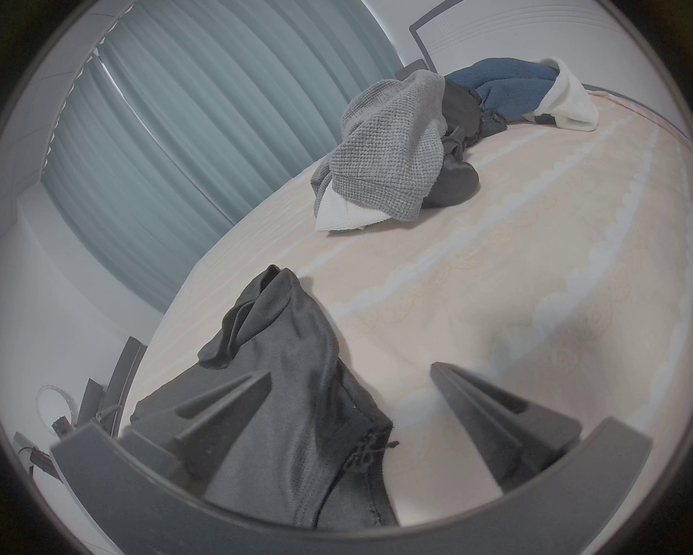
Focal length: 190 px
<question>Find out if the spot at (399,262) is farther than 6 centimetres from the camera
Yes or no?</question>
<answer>Yes.</answer>
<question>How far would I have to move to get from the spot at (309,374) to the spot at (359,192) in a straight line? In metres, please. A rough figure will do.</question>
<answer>0.14 metres.</answer>
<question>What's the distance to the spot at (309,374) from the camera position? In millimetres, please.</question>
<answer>106 millimetres.</answer>
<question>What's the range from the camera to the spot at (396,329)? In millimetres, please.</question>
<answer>104 millimetres.</answer>
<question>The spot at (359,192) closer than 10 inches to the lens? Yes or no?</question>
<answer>Yes.</answer>
